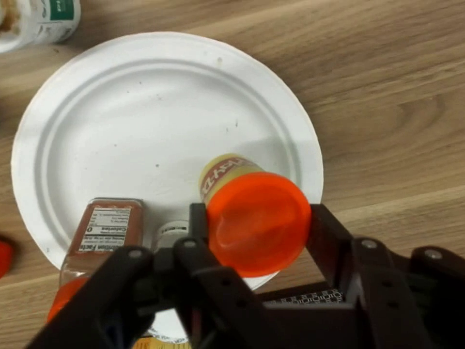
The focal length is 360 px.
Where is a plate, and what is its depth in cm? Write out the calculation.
Position in the image: (162, 101)
Edge pixels: (12, 173), (297, 99)
Size in pixels = sqrt((297 - 12)**2 + (173 - 99)**2) = 294 px
Physical size ~ 19.8 cm
Depth = focal length * physical size / size in pixels = 360 * 19.8 / 294 = 24.2 cm
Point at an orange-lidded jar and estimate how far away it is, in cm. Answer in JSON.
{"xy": [257, 204], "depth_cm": 15.6}
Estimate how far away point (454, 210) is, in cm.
28.2
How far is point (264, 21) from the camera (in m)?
0.223
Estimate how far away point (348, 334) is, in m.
0.086
